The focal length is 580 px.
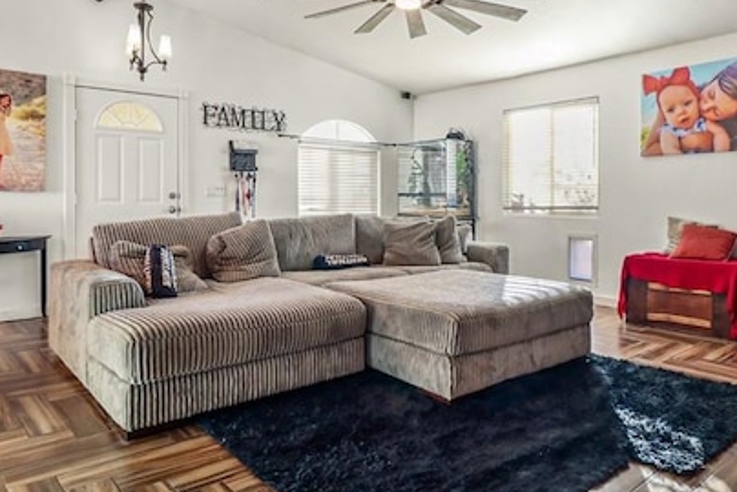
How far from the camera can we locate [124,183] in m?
5.51

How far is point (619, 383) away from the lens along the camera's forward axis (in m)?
3.19

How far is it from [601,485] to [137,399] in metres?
1.92

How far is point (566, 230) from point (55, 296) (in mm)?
4485

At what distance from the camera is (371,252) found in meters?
4.99

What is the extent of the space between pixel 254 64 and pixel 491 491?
5.16 meters

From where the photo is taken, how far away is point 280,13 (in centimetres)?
535

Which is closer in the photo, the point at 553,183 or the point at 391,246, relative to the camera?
the point at 391,246

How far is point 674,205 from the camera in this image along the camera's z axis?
4930 millimetres

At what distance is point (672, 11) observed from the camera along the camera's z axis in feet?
13.7

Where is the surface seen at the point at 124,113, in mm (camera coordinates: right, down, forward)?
(-2235, -1232, 5490)

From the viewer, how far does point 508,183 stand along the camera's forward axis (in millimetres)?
6387

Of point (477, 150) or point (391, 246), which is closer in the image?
point (391, 246)

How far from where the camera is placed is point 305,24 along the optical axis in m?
5.51

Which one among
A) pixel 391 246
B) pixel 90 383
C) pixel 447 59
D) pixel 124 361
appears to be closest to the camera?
pixel 124 361

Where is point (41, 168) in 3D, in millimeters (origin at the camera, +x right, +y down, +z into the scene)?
(-2775, -670, 5131)

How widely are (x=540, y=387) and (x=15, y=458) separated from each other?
245cm

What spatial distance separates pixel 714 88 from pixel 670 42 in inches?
21.5

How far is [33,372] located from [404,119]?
510cm

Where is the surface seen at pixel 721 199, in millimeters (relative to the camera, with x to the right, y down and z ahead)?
(2935, -387, 4619)

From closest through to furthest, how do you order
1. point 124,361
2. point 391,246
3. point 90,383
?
point 124,361 → point 90,383 → point 391,246

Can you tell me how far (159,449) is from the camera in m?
2.53

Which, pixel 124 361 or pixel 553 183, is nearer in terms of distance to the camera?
pixel 124 361
